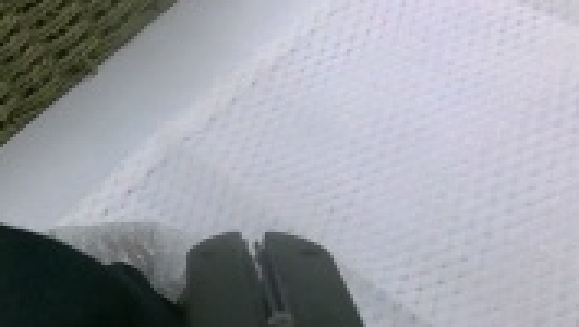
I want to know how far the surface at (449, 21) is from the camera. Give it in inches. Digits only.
13.2
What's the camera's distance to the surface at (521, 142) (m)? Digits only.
0.287
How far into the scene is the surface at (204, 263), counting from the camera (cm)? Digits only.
10.7
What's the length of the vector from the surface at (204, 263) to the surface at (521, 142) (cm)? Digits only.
20.7
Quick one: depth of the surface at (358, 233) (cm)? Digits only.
26.9
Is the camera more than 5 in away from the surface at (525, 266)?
yes
